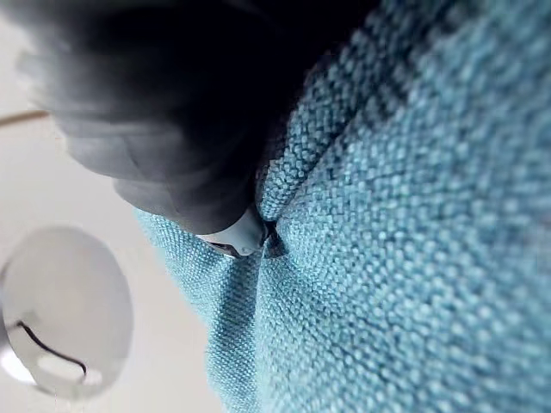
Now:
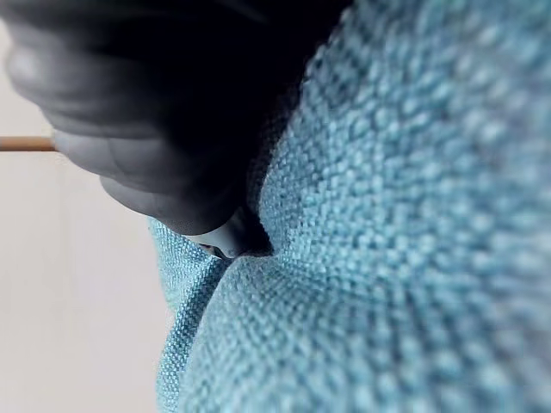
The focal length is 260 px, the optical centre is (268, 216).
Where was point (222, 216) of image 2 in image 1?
on the gripper
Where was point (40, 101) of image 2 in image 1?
on the gripper
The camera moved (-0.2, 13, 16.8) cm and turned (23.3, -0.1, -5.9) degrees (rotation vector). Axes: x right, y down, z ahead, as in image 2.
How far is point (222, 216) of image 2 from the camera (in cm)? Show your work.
Same point in image 1: it moves with the camera, so can't triangulate
Depth by eye ≈ 7.2 cm
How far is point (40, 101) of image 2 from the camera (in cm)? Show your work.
Same point in image 1: it moves with the camera, so can't triangulate
Depth by eye ≈ 4.3 cm
